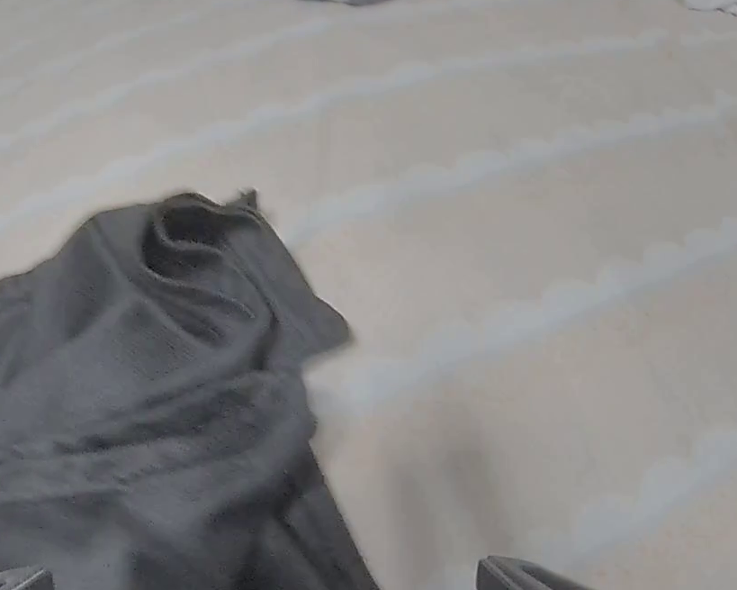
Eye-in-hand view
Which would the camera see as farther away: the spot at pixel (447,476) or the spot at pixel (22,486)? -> the spot at pixel (447,476)
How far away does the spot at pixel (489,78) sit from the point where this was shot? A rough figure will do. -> 26 cm
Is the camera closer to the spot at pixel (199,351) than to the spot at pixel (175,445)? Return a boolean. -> false
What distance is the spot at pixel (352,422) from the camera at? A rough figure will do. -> 16 cm
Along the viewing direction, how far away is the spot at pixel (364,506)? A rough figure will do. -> 14 cm
